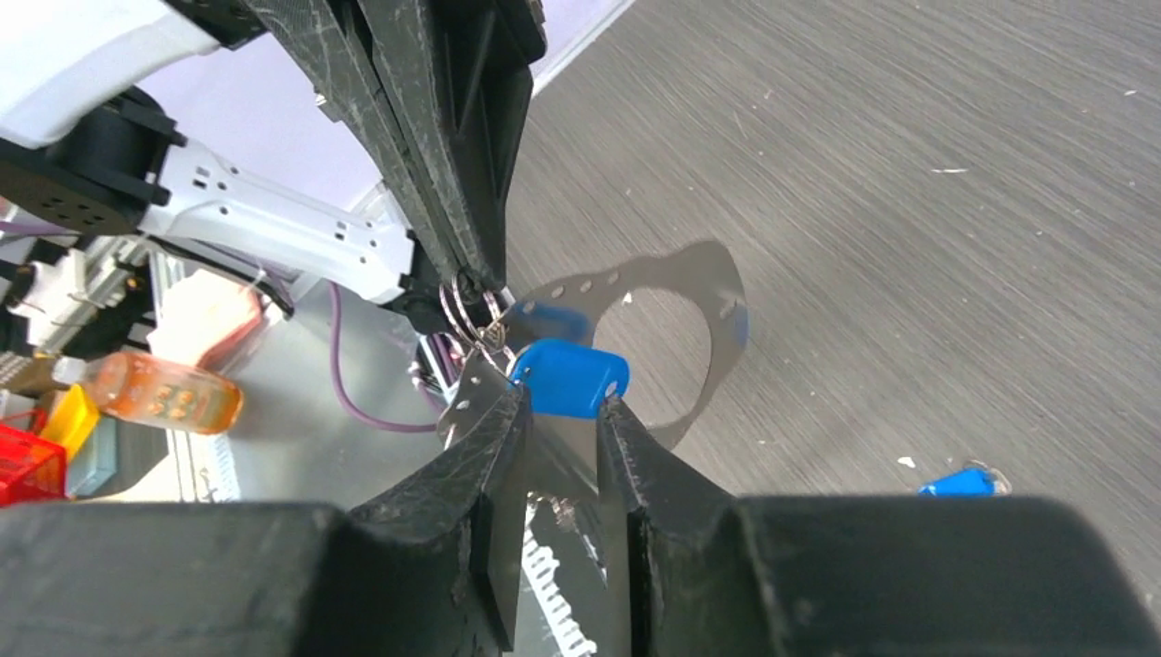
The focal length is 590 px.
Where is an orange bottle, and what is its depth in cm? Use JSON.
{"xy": [151, 390], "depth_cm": 72.8}
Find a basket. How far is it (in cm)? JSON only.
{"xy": [30, 455], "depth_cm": 233.5}
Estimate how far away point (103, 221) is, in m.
0.391
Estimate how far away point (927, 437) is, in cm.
43.2
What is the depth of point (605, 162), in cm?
66.0
